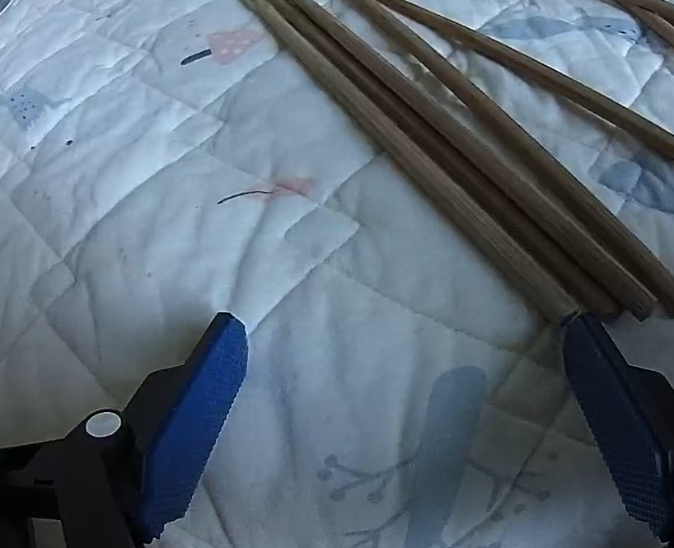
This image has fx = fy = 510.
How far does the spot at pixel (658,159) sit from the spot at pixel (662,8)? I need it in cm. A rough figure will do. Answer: around 10 cm
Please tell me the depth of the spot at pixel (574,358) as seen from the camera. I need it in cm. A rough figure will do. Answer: around 10 cm
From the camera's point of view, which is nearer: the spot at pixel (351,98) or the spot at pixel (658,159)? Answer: the spot at pixel (658,159)
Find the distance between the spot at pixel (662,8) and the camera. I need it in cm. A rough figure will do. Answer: around 18 cm
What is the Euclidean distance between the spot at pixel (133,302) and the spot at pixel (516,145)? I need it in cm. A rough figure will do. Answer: around 13 cm
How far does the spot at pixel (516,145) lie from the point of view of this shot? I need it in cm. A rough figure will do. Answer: around 15 cm
